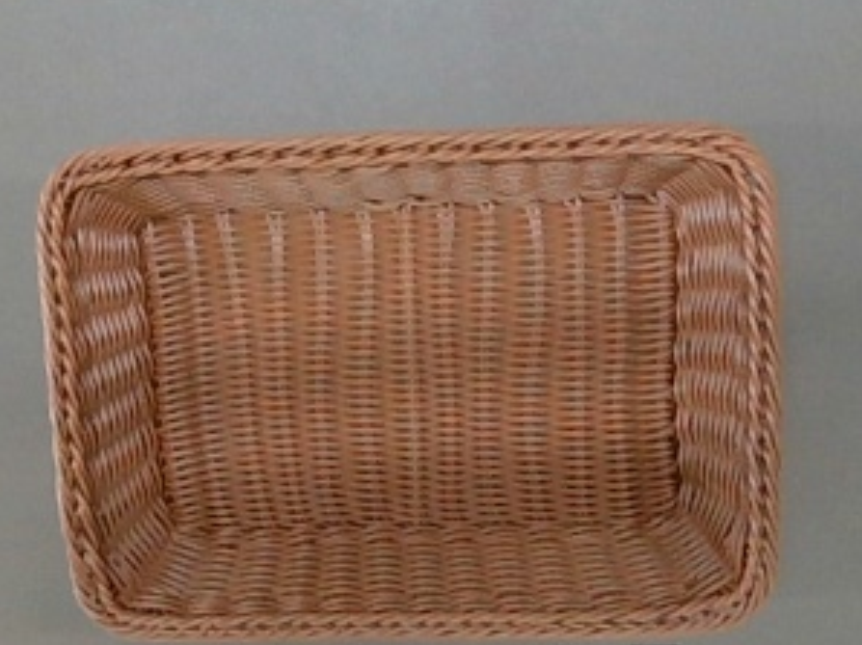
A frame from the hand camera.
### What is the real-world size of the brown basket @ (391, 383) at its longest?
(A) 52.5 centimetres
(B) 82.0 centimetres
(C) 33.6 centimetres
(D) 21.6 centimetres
(C)

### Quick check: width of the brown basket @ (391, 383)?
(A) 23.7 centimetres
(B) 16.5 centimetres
(A)

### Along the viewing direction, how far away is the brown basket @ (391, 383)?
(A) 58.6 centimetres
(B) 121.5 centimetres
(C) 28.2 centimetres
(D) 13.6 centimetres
(A)

